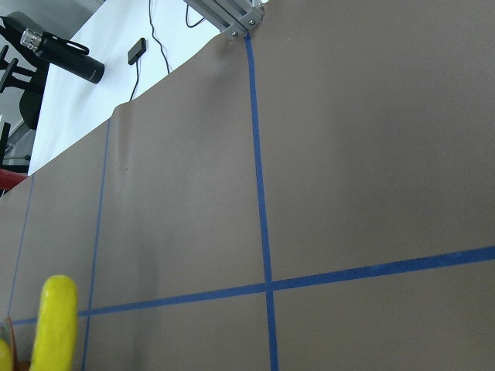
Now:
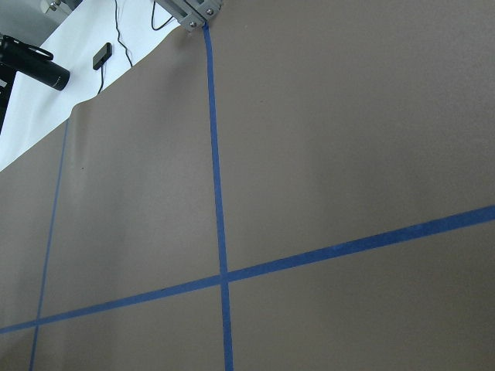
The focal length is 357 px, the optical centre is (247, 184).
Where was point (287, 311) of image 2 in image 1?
[330, 322]
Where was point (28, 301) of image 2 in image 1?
[79, 291]
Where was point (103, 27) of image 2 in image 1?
[136, 20]
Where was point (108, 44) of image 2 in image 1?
[142, 39]
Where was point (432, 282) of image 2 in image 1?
[471, 308]
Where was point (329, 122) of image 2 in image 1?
[372, 145]
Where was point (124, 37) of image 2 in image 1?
[158, 33]
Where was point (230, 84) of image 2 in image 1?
[272, 98]
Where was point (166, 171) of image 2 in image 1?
[210, 179]
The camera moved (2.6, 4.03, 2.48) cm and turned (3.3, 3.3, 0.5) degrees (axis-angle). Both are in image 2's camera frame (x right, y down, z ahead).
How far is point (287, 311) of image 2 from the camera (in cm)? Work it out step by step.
Match in image 1: (330, 322)
Lens distortion: small
With the camera's turn undone = (330, 322) rotated by (-3.3, -3.3, -0.5) degrees = (312, 344)
Disparity in y = 344 − 311 = 33 px
Pixels from centre = 344 − 184 = 160 px
Depth = (focal length × move down − pixels from centre × move ahead) / disparity = (357 × 4.03 − 160 × 2.48) / 33 = (1438.71 − 396.8) / 33 = 1041.91 / 33 = 31.6 cm
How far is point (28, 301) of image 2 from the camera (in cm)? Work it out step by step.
Match in image 1: (79, 291)
Lens distortion: small
With the camera's turn undone = (79, 291) rotated by (-3.3, -3.3, -0.5) degrees = (51, 319)
Disparity in x = 51 − 28 = 23 px
Pixels from centre = 51 − 247 = -196 px
Depth = (focal length × move right − pixels from centre × move ahead) / disparity = (357 × 2.6 − (-196) × 2.48) / 23 = (928.2 − (-486.08)) / 23 = 1414.28 / 23 = 61.5 cm
